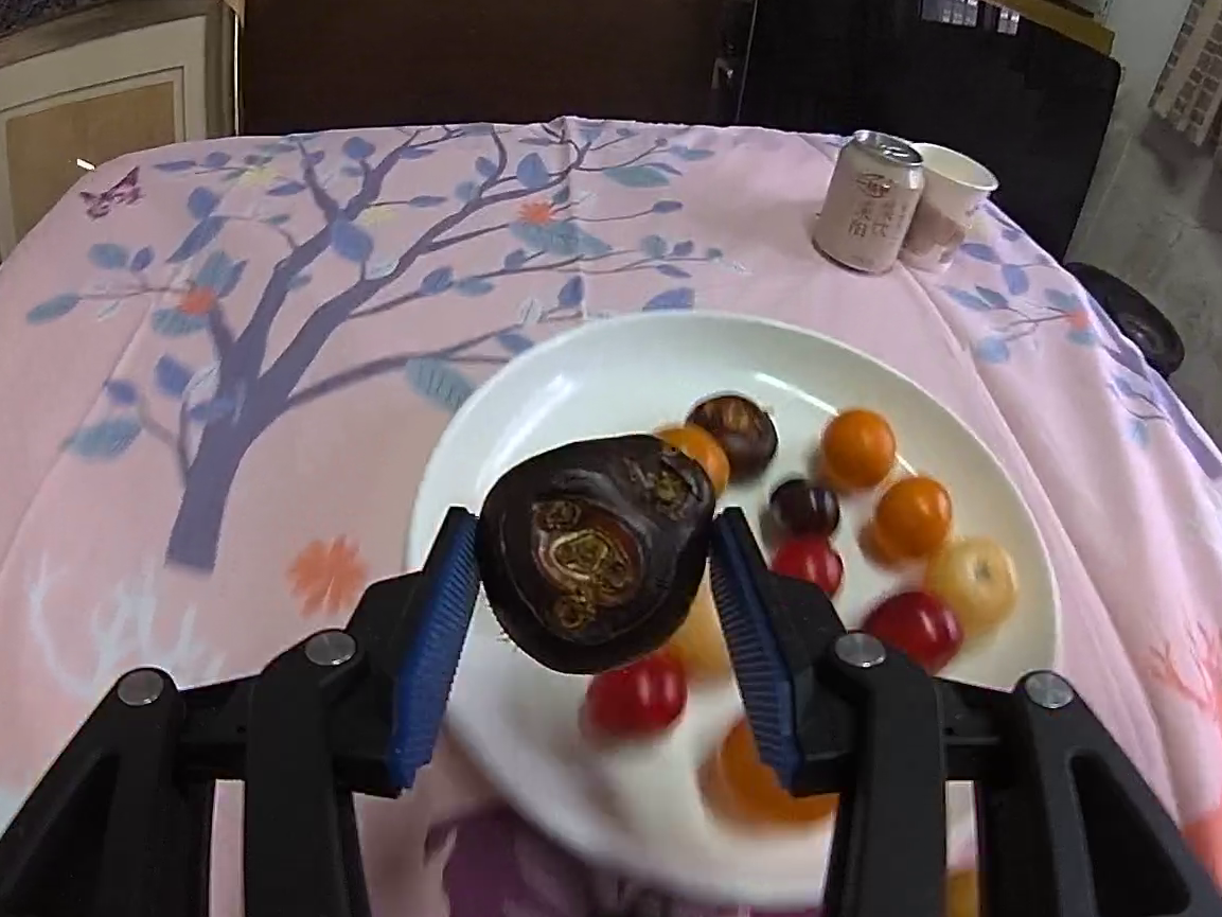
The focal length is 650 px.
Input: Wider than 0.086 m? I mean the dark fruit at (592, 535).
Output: no
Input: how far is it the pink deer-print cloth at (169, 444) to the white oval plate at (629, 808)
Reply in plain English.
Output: From the pink deer-print cloth at (169, 444) to the white oval plate at (629, 808) it is 0.25 m.
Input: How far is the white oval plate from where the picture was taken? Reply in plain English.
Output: The distance between the lens and the white oval plate is 0.16 m.
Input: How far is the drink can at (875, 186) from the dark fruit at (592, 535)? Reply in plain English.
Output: distance from the drink can at (875, 186) to the dark fruit at (592, 535) is roughly 0.38 m
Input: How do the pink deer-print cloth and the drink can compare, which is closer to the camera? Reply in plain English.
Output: Between the pink deer-print cloth and the drink can, the one more in the foreground is the pink deer-print cloth.
